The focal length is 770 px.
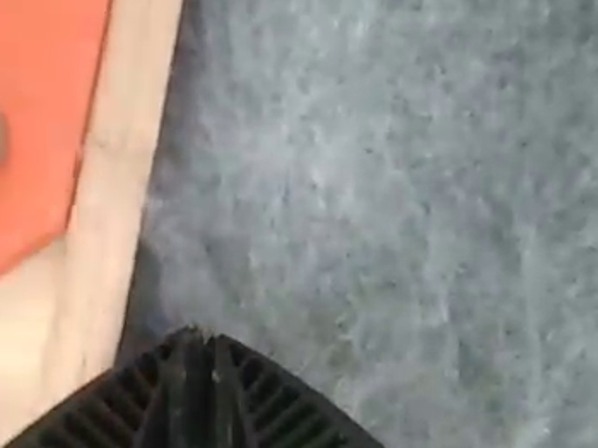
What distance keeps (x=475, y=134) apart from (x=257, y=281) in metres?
0.04

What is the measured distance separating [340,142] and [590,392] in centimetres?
6.2

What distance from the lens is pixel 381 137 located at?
12.8cm

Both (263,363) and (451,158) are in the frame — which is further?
(451,158)

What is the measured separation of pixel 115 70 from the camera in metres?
0.11

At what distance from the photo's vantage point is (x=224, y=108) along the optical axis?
12.3cm

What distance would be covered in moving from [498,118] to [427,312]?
0.114 feet

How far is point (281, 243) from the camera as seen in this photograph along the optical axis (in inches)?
4.93

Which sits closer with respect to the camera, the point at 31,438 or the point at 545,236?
the point at 31,438

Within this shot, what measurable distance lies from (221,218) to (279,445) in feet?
0.13

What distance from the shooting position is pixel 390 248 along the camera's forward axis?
0.13m

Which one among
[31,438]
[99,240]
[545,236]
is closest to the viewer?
[31,438]

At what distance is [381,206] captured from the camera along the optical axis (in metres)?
0.13

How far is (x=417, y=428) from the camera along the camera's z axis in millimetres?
131

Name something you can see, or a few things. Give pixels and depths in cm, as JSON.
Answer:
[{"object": "counter", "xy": [463, 79], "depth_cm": 13.1}]

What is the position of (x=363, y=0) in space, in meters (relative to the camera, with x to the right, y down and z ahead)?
(0.010, -0.036, 0.127)

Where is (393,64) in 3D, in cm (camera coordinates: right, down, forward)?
(1.6, -2.6, 12.9)

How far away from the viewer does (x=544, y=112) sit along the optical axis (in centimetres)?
13.4
